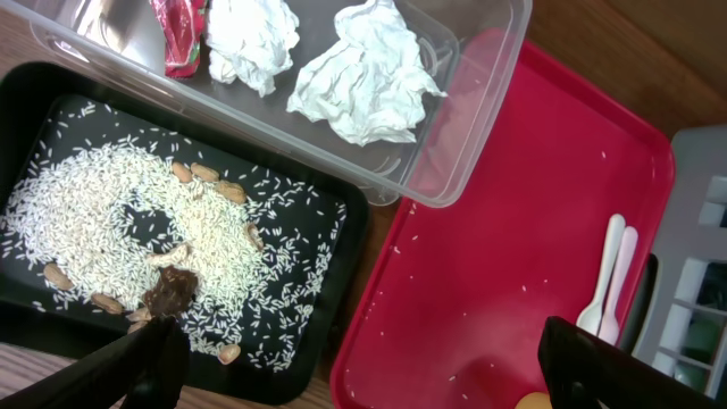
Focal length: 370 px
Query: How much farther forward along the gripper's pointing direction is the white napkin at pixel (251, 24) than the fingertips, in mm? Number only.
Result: 267
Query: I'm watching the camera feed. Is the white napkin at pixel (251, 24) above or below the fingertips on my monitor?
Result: Above.
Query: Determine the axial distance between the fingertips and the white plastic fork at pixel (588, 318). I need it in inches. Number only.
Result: 9.3
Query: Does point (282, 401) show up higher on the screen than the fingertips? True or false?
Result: False.
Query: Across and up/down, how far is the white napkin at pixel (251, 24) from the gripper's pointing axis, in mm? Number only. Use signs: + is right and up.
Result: -93, 73
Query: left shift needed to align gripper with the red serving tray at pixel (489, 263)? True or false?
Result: False.
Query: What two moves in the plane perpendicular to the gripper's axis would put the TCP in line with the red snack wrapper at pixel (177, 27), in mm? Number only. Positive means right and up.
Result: -149, 71
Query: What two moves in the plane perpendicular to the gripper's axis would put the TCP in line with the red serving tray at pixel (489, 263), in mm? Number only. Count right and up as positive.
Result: 129, -148
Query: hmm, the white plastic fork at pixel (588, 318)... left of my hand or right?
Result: right
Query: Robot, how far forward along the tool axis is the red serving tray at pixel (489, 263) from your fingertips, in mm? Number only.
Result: 244
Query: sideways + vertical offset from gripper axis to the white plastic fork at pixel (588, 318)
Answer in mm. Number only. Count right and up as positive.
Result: 248, -217
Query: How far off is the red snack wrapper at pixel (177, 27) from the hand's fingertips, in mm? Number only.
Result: 303
